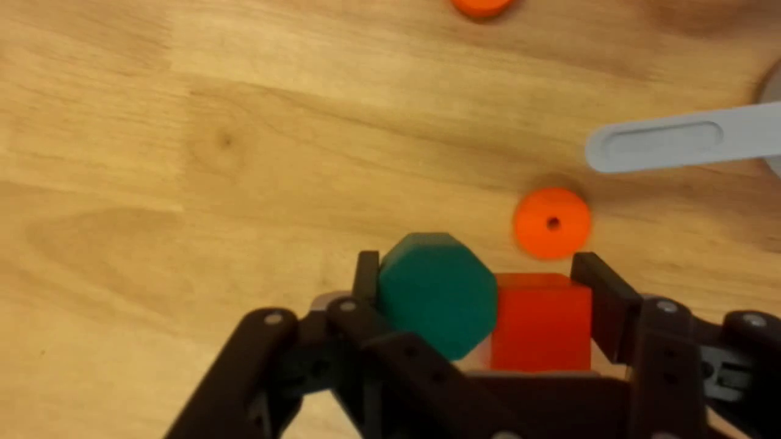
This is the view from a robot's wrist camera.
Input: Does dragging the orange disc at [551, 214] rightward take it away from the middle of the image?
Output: Yes.
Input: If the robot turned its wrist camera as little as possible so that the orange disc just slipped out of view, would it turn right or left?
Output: Left.
